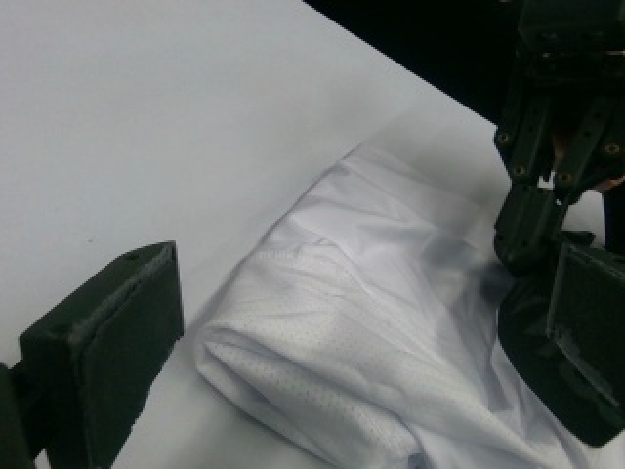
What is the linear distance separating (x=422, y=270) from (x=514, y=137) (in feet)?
0.277

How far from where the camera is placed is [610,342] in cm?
7.4

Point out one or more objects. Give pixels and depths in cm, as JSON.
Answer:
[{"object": "white garment", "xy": [374, 323], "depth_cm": 15.6}]

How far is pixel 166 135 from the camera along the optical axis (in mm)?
231

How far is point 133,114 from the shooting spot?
0.232m

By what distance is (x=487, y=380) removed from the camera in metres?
0.198

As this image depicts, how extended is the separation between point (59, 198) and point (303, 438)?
0.137 metres

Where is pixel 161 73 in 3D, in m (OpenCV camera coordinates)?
(-0.095, -0.102, 0.269)

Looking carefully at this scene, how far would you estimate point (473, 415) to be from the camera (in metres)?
0.143

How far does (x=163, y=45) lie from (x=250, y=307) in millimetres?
231

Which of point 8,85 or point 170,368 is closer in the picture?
point 170,368

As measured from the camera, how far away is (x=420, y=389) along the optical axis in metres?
0.140

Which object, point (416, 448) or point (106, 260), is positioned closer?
point (416, 448)

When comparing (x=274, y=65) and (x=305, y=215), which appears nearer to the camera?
(x=305, y=215)

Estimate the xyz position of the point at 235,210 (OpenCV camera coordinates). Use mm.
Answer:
(-38, -12, 213)

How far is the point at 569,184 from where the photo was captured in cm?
18.5

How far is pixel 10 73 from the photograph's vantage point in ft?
0.714

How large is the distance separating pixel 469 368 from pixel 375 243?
80 mm
